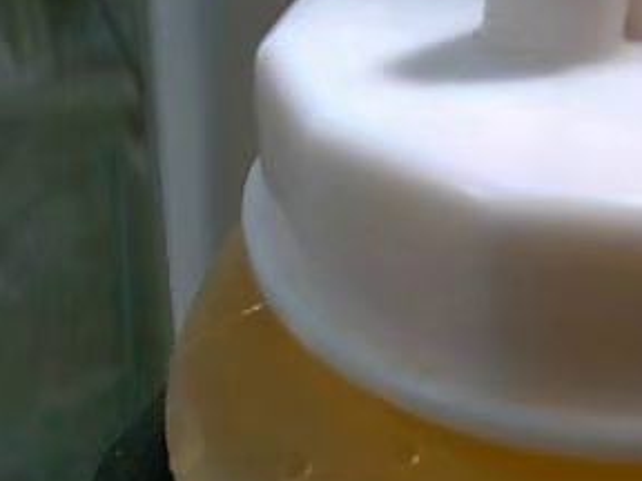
In this photo, of pixel x=34, y=232 and pixel x=139, y=459, the one closer to the camera is pixel x=139, y=459.
The range from the camera to pixel x=629, y=268 is 64 mm.
The image puts pixel x=65, y=426 at a depth of 446 mm.
The nearer to the camera, of pixel x=139, y=105 and pixel x=41, y=424, is pixel x=139, y=105.
Looking through the camera, pixel x=96, y=237 is about 394 mm away.
The distance separating pixel x=139, y=105 and pixel x=34, y=232 is roughly 74 mm.
From pixel x=65, y=426 to pixel x=41, y=424 it is 11 mm.
From pixel x=139, y=459 to pixel x=96, y=237 it is 335 mm.
